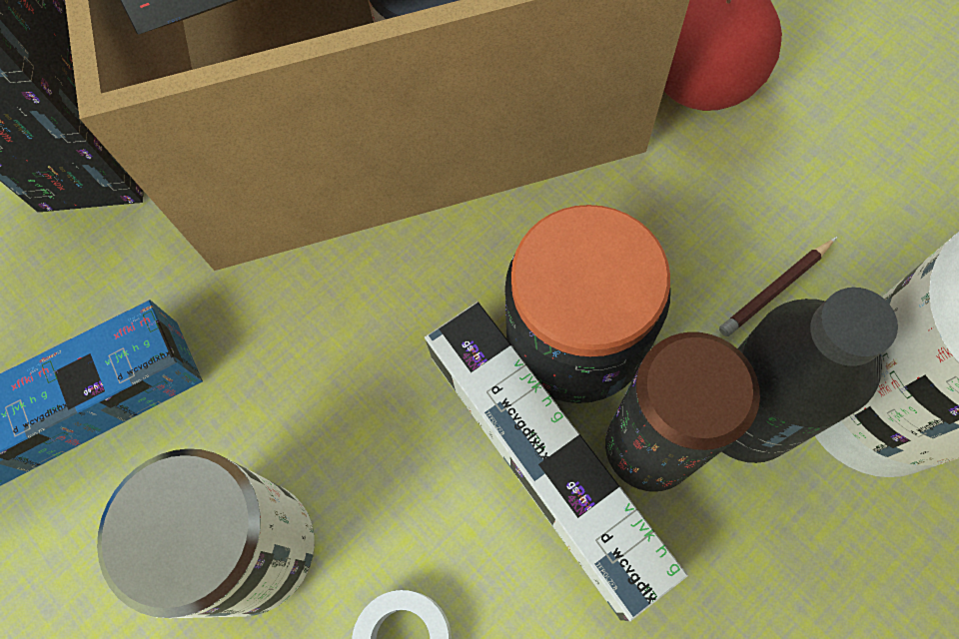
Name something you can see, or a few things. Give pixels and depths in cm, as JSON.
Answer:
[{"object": "can", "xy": [203, 538], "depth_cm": 34.6}]

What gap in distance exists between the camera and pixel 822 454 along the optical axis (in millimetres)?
456

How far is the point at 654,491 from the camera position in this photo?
448mm

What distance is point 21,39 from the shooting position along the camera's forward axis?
0.405 meters

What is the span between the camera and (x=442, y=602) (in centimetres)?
43.6

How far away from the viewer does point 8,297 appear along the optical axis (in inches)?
20.23

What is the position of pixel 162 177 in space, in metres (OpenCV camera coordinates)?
(-0.167, -0.075, 0.410)

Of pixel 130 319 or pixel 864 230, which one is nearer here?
pixel 130 319

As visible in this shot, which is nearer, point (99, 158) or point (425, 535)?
point (425, 535)

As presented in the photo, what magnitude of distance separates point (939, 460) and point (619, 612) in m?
0.181

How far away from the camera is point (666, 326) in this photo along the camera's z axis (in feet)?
1.598

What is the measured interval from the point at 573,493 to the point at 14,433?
1.026 ft

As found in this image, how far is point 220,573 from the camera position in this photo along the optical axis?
1.117ft

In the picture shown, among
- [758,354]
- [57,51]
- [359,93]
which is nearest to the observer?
[758,354]

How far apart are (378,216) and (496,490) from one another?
19.2 centimetres

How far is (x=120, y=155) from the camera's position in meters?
0.385

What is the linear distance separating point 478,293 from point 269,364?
0.456ft

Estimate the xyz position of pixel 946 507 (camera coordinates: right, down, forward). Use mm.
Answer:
(265, 107, 443)
